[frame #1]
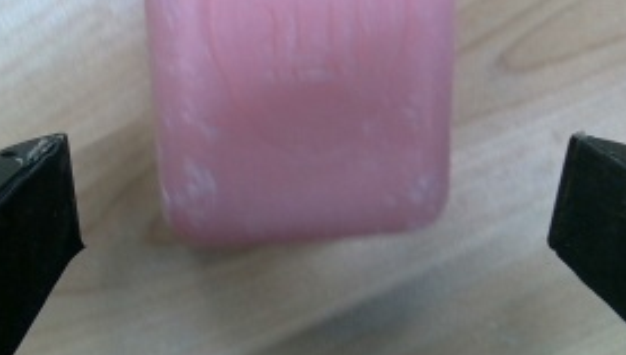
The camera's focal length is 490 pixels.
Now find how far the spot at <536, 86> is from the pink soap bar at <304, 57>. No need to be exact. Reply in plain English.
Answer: About 7 centimetres, straight-line.
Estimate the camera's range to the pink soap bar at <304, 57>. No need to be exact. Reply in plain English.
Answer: Somewhere near 8 centimetres.
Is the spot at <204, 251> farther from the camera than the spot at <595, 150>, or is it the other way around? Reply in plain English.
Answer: Probably the spot at <204, 251>.
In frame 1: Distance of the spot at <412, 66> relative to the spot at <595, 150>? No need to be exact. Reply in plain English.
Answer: It's about 3 centimetres.
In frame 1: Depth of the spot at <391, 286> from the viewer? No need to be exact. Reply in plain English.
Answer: It's about 13 centimetres away.
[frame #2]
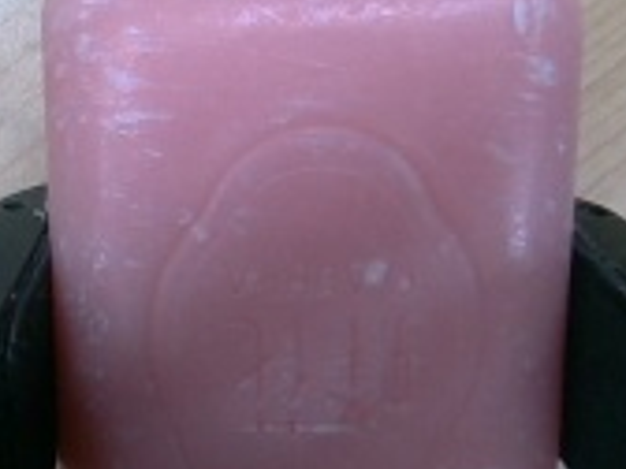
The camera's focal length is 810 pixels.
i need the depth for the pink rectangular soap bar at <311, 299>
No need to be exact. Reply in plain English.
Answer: That's 7 centimetres.
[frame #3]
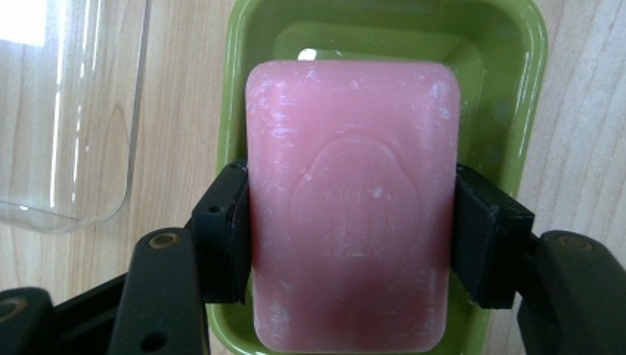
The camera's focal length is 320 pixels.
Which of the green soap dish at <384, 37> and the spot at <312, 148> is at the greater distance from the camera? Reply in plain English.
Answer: Farther: the green soap dish at <384, 37>
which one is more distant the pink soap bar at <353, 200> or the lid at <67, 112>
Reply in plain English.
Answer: The farther one is the lid.
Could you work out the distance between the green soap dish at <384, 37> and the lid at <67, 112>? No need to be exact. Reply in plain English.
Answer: Looks like 15 centimetres.
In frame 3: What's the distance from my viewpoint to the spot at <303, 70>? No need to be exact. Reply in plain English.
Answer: It's roughly 7 centimetres from the lens.
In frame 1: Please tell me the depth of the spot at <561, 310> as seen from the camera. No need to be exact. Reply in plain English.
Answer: The spot at <561, 310> sits about 14 centimetres away.
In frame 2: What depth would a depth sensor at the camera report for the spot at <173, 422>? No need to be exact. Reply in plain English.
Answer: Around 7 centimetres.
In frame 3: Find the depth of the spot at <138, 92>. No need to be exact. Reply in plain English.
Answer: Maybe 15 centimetres.
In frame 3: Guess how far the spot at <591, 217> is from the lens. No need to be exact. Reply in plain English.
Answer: Maybe 12 centimetres.
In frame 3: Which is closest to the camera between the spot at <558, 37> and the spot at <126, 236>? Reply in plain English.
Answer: It's the spot at <558, 37>.
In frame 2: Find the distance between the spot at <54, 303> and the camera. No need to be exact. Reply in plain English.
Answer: Roughly 7 centimetres from the viewpoint.
